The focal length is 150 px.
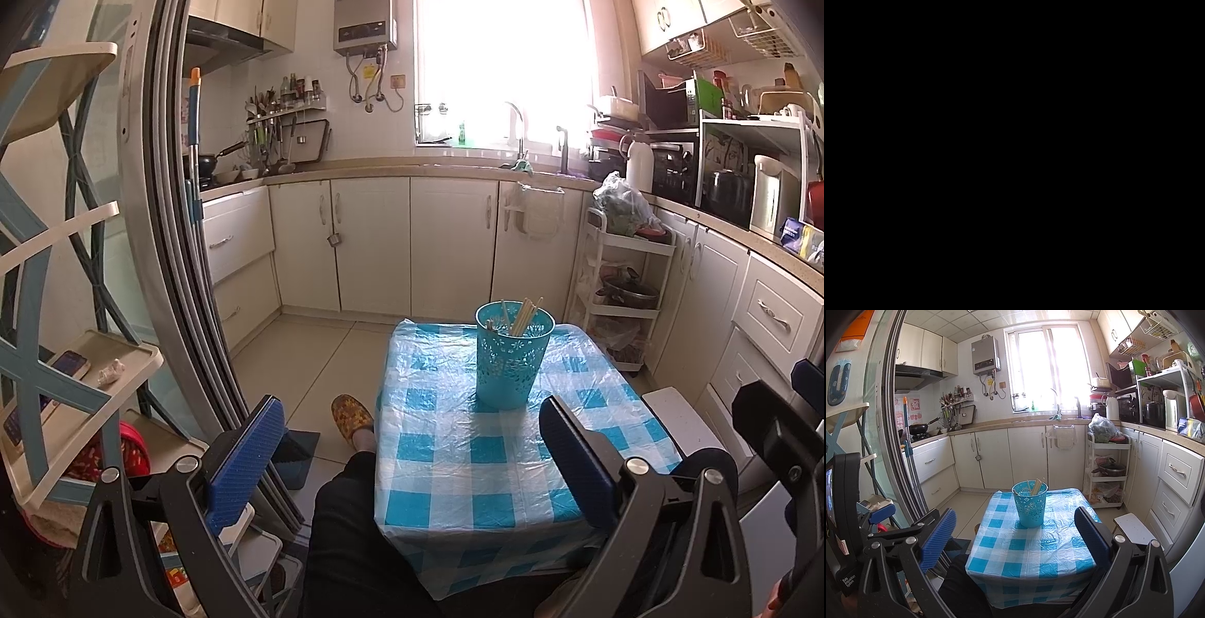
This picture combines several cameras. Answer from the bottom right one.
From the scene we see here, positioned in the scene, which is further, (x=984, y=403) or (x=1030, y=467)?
(x=984, y=403)

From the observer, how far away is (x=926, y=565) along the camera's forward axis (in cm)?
6.2

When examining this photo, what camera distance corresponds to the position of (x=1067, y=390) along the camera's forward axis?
159.6cm

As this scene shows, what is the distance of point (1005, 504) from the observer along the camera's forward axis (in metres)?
0.73

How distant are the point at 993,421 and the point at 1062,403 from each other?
3.141ft

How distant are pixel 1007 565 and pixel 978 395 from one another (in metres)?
2.02

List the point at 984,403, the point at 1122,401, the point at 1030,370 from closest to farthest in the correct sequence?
1. the point at 1122,401
2. the point at 1030,370
3. the point at 984,403

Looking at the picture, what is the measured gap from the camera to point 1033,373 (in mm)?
1618

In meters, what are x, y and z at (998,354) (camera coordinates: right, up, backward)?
(-0.231, 1.545, -1.529)

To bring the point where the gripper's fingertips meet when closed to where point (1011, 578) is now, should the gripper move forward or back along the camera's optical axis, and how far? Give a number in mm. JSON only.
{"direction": "forward", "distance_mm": 208}

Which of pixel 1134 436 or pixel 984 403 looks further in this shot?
pixel 984 403

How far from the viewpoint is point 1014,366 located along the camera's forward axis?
163.1 cm

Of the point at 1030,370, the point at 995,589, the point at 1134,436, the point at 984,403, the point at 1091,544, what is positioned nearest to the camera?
the point at 1091,544

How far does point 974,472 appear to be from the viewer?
164.9cm

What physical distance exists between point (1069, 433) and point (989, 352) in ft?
4.86

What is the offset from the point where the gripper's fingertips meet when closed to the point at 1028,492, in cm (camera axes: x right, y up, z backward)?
(5.2, -6.5, -47.5)

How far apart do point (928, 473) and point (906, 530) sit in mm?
1373

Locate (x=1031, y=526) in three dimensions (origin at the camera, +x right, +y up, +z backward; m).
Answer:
(0.066, -0.232, -0.548)

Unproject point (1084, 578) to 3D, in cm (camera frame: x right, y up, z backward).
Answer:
(21.3, -34.1, -32.0)

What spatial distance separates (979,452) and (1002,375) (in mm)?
1106

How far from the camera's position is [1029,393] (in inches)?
68.20

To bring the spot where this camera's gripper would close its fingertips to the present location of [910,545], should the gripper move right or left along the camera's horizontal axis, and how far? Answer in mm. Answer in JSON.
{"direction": "left", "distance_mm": 63}

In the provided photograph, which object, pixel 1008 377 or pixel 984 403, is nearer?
pixel 1008 377

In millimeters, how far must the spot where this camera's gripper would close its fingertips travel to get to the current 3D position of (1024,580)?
356

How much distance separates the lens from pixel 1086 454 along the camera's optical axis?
1.25 metres

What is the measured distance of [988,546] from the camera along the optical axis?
467 mm

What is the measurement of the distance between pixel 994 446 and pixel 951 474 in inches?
25.58
